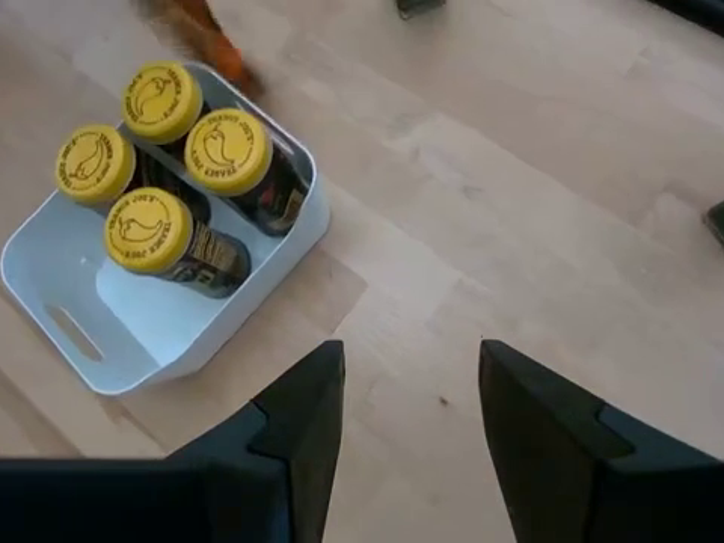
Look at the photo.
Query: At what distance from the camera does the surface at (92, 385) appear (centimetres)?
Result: 29.5 centimetres.
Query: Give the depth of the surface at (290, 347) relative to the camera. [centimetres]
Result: 36.0 centimetres.
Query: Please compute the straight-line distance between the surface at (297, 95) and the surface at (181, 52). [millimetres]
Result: 118 millimetres.
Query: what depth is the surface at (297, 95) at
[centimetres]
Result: 40.1 centimetres.
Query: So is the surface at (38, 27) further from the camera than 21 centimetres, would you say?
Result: Yes.
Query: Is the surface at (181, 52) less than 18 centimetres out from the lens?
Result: No.
